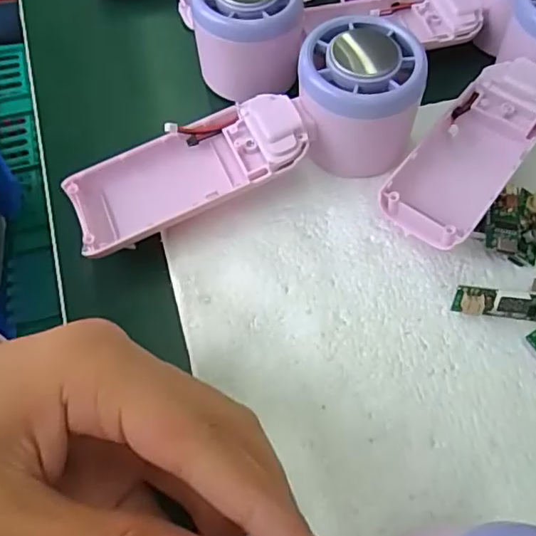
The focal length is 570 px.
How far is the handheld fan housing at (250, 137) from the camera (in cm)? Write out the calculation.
Edges: (60, 186), (427, 76)
Real span: about 17.7 cm
Span in the image = sqrt((427 - 60)^2 + (186 - 76)^2) = 383 px
Distance from the camera = focal length * real span / span in the image = 570 * 17.7 / 383 = 26.3 cm
